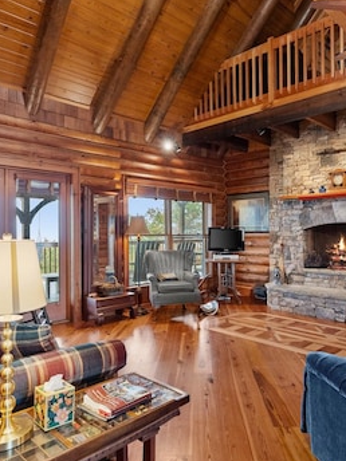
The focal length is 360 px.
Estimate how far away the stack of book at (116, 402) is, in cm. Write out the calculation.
Edges: (83, 411), (141, 385)
True size: about 28.2 cm
Apparent size = sqrt((141 - 83)^2 + (411 - 385)^2) = 64 px
Distance = focal length * true size / apparent size = 360 * 28.2 / 64 = 158.6 cm
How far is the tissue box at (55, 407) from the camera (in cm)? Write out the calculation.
Edges: (43, 384), (43, 431)
True size: about 19.0 cm
Apparent size = 431 - 384 = 47 px
Distance = focal length * true size / apparent size = 360 * 19.0 / 47 = 145.5 cm
